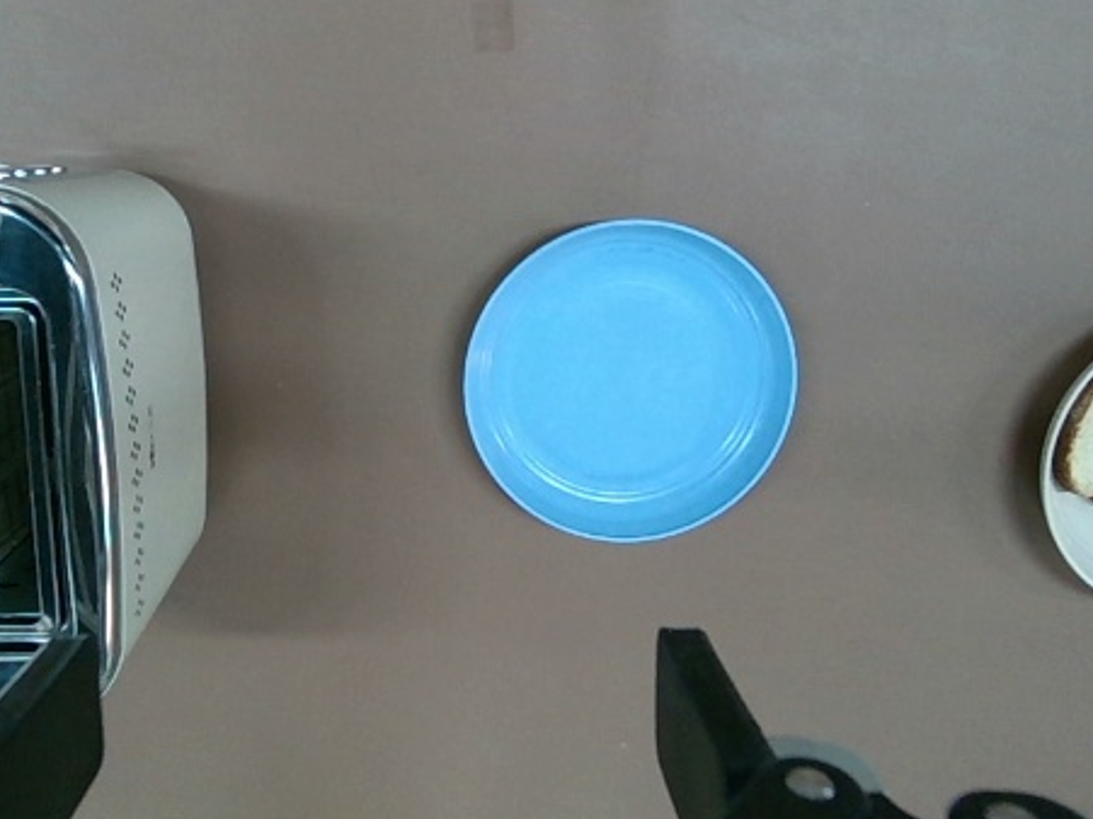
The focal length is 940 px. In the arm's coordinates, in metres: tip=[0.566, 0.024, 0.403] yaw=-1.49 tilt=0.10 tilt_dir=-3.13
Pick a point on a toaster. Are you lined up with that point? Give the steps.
Toaster: pixel (30, 289)
Spot straight below the gripper: (432, 268)
Offset right in the image ~ -0.162 m
Offset up in the image ~ 0.024 m, after correcting for the viewing angle (in raw pixels, the point is below the landing spot)
Image right, in the arm's axes = (cos(yaw), sin(yaw)) = (cos(-1.49), sin(-1.49)) = (0.081, -0.997)
Image up, in the arm's axes = (-sin(yaw), cos(yaw)) = (0.997, 0.081)
Move = offset right * image right + offset up * image up = -0.162 * (0.081, -0.997) + 0.024 * (0.997, 0.081) = (0.011, 0.163) m
New position = tip + move = (0.566, 0.024) + (0.011, 0.163) = (0.577, 0.187) m
Distance to move = sqrt(0.011**2 + 0.163**2) = 0.163 m
Lined up (within 0.02 m)? 0.163 >= 0.02, so no
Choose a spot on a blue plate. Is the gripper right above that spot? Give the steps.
Blue plate: pixel (633, 354)
Spot straight below the gripper: (432, 268)
Offset right in the image ~ 0.121 m
Offset up in the image ~ -0.055 m
Image right, in the arm's axes = (cos(yaw), sin(yaw)) = (cos(-1.49), sin(-1.49)) = (0.081, -0.997)
Image up, in the arm's axes = (-sin(yaw), cos(yaw)) = (0.997, 0.081)
Move = offset right * image right + offset up * image up = 0.121 * (0.081, -0.997) + (-0.055) * (0.997, 0.081) = (-0.045, -0.125) m
New position = tip + move = (0.566, 0.024) + (-0.045, -0.125) = (0.521, -0.101) m
Distance to move = sqrt((-0.045)**2 + (-0.125)**2) = 0.133 m
Lined up (within 0.02 m)? 0.133 >= 0.02, so no
